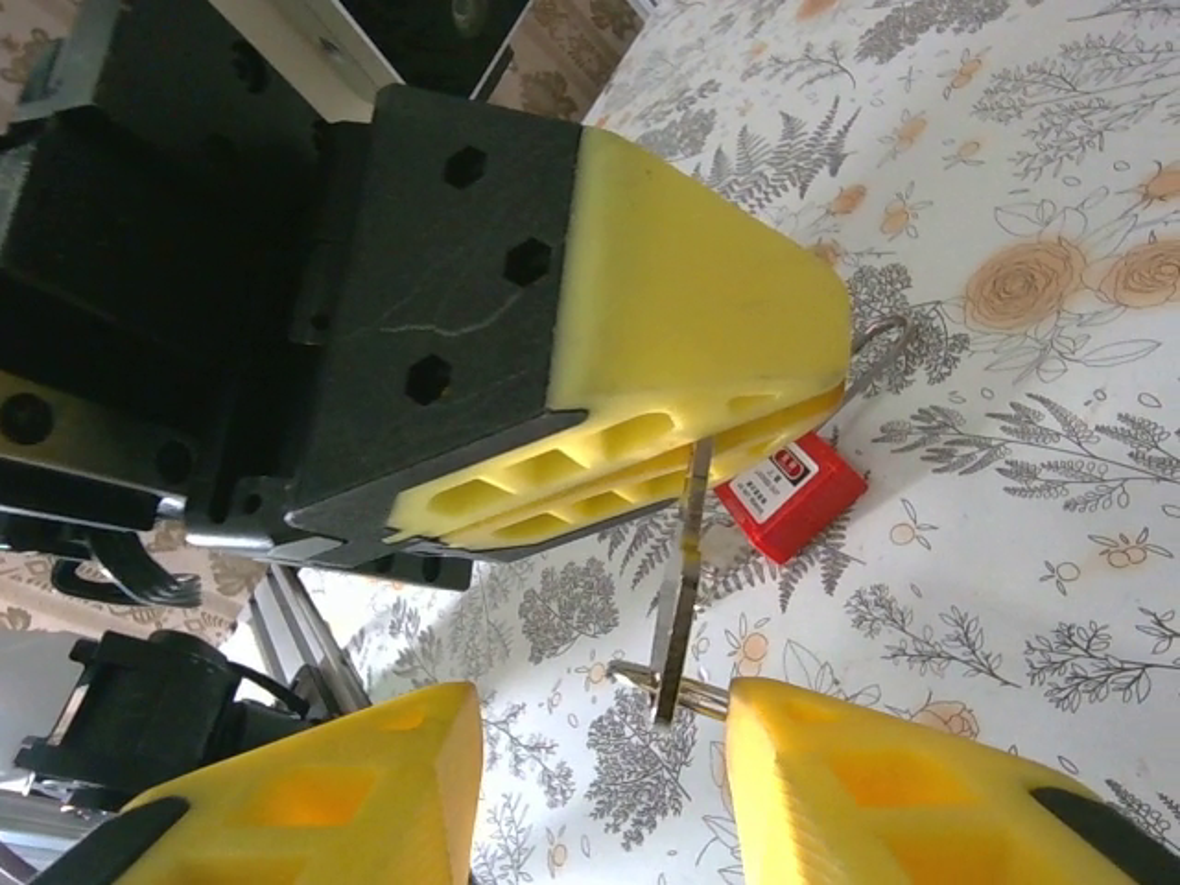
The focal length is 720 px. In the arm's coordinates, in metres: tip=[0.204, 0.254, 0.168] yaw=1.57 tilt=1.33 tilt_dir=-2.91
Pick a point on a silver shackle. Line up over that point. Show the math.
Silver shackle: at (885, 342)
Going straight down, the gripper lands: below the image
Error right in the image ≈ 0.029 m
Error up in the image ≈ 0.197 m
Image right, in the arm's axes = (cos(yaw), sin(yaw)) = (cos(1.57), sin(1.57)) = (0.001, 1.000)
Image up, in the arm's axes = (-sin(yaw), cos(yaw)) = (-1.000, 0.001)
Move = error right · image right + error up · image up = 0.029 · (0.001, 1.000) + 0.197 · (-1.000, 0.001) = (-0.197, 0.029) m
New position = tip + move = (0.204, 0.254) + (-0.197, 0.029) = (0.007, 0.283) m
Distance to move = √((-0.197)² + 0.029²) = 0.199 m
Lined up before moving (within 0.02 m)? 0.199 ≥ 0.02, so no
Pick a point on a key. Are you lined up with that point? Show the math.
Key: at (684, 554)
Going straight down, the gripper lands: below the image
Error right in the image ≈ 0.021 m
Error up in the image ≈ 0.011 m
Image right, in the arm's axes = (cos(yaw), sin(yaw)) = (cos(1.57), sin(1.57)) = (0.001, 1.000)
Image up, in the arm's axes = (-sin(yaw), cos(yaw)) = (-1.000, 0.001)
Move = error right · image right + error up · image up = 0.021 · (0.001, 1.000) + 0.011 · (-1.000, 0.001) = (-0.011, 0.021) m
New position = tip + move = (0.204, 0.254) + (-0.011, 0.021) = (0.193, 0.275) m
Distance to move = √((-0.011)² + 0.021²) = 0.024 m
Lined up (within 0.02 m)? 0.024 ≥ 0.02, so no
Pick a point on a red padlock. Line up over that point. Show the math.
Red padlock: at (793, 495)
Going straight down, the gripper lands: below the image
Error right in the image ≈ -0.020 m
Error up in the image ≈ 0.132 m
Image right, in the arm's axes = (cos(yaw), sin(yaw)) = (cos(1.57), sin(1.57)) = (0.001, 1.000)
Image up, in the arm's axes = (-sin(yaw), cos(yaw)) = (-1.000, 0.001)
Move = error right · image right + error up · image up = -0.020 · (0.001, 1.000) + 0.132 · (-1.000, 0.001) = (-0.132, -0.020) m
New position = tip + move = (0.204, 0.254) + (-0.132, -0.020) = (0.072, 0.234) m
Distance to move = √((-0.132)² + (-0.020)²) = 0.134 m
Lined up before moving (within 0.02 m)? 0.134 ≥ 0.02, so no
